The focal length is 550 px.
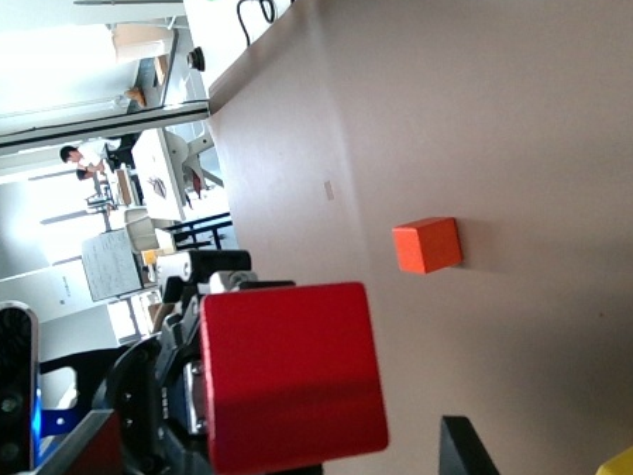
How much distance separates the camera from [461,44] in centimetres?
49.4

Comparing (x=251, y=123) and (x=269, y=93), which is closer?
(x=269, y=93)

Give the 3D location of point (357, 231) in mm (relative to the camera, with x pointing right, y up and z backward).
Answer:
(60, 9, -800)

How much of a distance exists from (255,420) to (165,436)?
0.372 ft

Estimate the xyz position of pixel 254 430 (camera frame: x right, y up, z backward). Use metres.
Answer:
(-0.018, -0.055, -0.157)

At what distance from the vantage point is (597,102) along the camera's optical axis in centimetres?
38.1

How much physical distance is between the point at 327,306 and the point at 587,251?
0.33 meters

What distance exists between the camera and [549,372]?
497 mm

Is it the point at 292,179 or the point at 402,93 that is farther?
the point at 292,179

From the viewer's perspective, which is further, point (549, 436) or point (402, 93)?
point (402, 93)

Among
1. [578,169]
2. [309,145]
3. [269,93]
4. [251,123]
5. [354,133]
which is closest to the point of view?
[578,169]

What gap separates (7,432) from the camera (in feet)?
0.88

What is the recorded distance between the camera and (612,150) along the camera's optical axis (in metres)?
0.38

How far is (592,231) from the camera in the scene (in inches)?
16.24

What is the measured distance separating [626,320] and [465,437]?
0.34 metres

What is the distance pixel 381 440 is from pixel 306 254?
0.87 meters

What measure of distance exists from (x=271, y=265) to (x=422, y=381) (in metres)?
0.61

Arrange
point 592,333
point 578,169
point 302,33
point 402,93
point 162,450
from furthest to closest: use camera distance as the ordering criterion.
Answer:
point 302,33, point 402,93, point 592,333, point 578,169, point 162,450

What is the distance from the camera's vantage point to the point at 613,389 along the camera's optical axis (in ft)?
1.42

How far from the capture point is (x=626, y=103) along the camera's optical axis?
0.36 meters

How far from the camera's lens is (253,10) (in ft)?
3.20

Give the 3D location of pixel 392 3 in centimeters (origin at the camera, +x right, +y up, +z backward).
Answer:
(8.1, 25.0, -57.6)

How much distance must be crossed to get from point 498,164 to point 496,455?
0.34 meters
